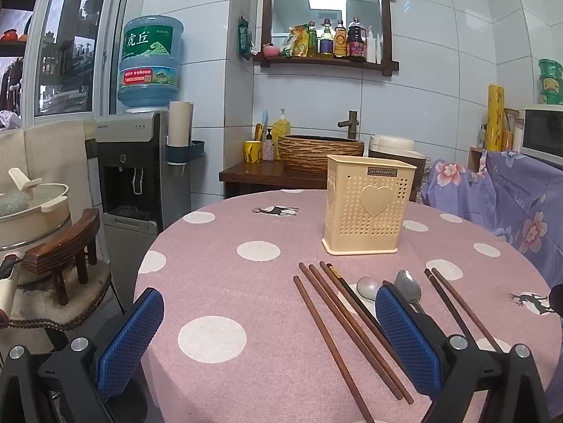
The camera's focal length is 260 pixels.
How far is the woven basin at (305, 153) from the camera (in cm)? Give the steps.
Physical size ≈ 14.4 cm
Edge pixels: (319, 172), (321, 136)
Size in the image = √((321 - 319)² + (172 - 136)²) = 36 px
Depth = focal length · physical size / size in the image = 260 · 14.4 / 36 = 104.0 cm
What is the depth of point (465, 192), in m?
0.821
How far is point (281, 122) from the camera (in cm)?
134.2
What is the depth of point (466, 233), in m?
0.514
